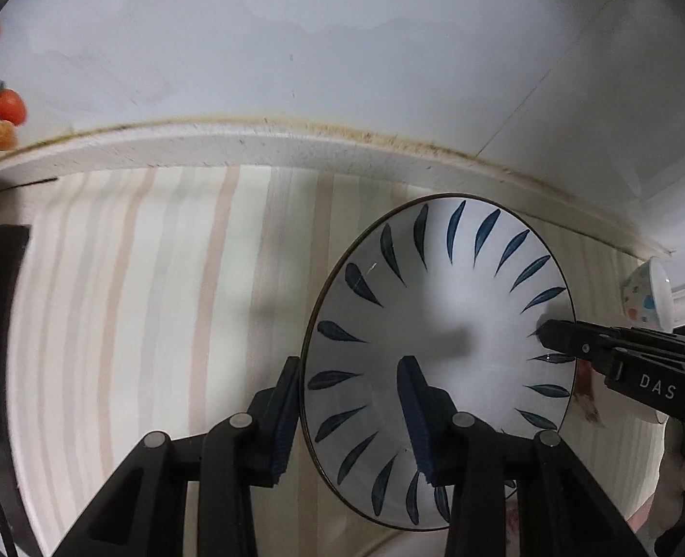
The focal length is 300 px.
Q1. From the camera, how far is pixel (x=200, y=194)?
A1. 8.4 inches.

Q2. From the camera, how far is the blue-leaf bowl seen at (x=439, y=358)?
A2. 5.5 inches.

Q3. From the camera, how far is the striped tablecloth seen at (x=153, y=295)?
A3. 7.4 inches.

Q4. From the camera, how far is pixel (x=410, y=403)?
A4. 3.5 inches.

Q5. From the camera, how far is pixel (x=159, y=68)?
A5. 5.3 inches.

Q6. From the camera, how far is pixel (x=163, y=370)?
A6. 7.0 inches.

